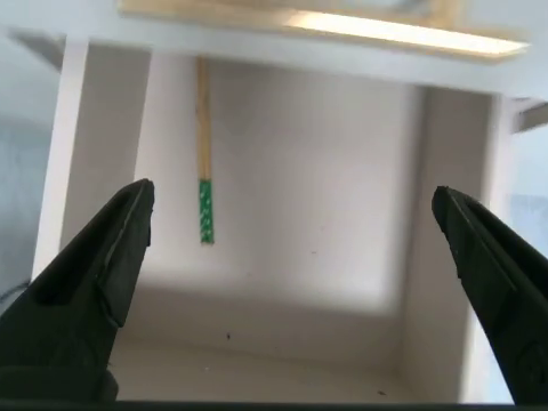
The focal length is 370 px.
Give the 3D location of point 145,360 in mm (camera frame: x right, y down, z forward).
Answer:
(-128, 154, 370)

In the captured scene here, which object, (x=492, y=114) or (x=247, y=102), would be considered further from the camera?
(x=247, y=102)

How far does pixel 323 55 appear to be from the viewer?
24.5cm

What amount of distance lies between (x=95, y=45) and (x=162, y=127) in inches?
5.32

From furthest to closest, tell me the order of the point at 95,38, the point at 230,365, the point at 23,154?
the point at 23,154
the point at 230,365
the point at 95,38

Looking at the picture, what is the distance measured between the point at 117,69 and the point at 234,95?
13.2cm

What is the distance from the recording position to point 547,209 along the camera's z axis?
0.839 meters

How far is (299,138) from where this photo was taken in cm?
41.5

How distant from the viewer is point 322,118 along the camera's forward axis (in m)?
0.415

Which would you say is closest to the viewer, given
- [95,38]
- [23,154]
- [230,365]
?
[95,38]

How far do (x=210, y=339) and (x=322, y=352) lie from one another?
0.125 m

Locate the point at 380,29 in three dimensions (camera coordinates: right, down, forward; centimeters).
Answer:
(4.8, -8.0, 16.9)

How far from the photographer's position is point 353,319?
1.371ft

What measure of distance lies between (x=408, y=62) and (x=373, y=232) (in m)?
0.214

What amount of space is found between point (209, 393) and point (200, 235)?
0.528ft

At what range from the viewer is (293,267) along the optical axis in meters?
0.418

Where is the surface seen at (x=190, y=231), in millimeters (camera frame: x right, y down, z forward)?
(-94, 29, 416)

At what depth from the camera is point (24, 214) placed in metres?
0.834

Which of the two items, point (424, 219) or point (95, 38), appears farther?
point (424, 219)

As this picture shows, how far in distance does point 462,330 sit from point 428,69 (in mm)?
197

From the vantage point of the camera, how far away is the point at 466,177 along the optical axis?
12.43 inches

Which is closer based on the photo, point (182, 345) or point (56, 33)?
point (56, 33)

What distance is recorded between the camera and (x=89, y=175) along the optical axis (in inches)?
11.77
